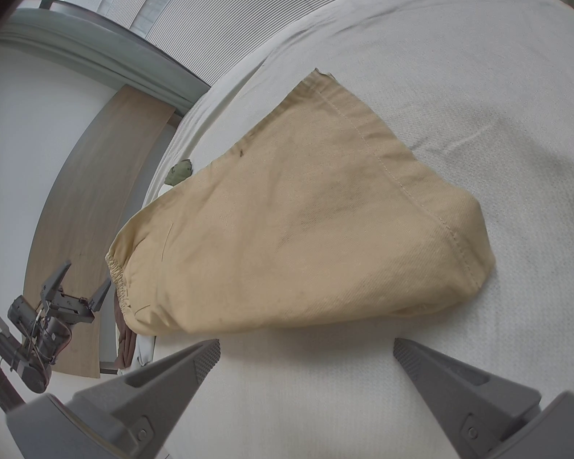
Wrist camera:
From the camera, how far is the spot at pixel 249,311 (mm)? Just the number.
Answer: 88
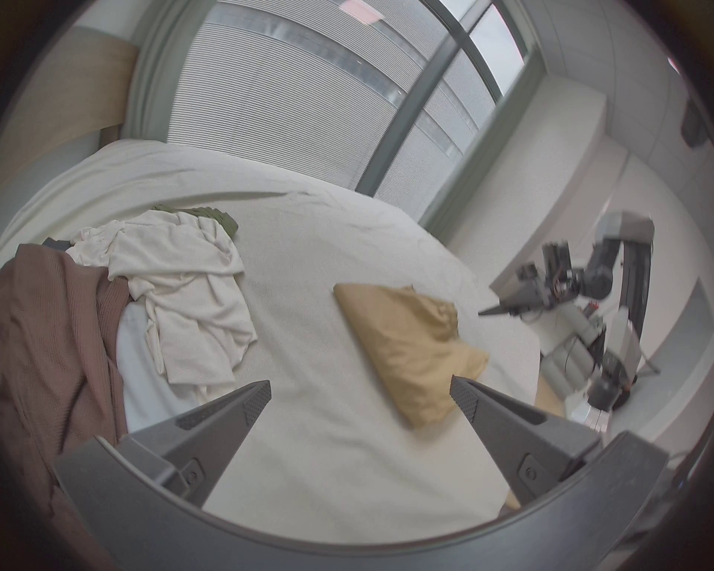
From the camera, how far is the spot at pixel 296,394 (mm)? Just the number.
Answer: 182
